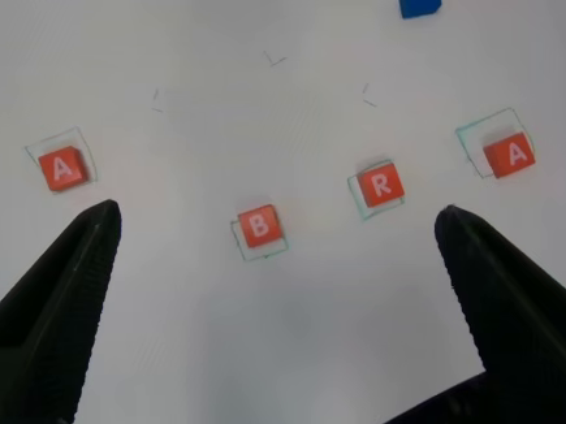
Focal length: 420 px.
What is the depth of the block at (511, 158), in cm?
35.8
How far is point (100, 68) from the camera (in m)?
0.364
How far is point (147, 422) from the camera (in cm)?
35.9
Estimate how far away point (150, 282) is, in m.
0.362
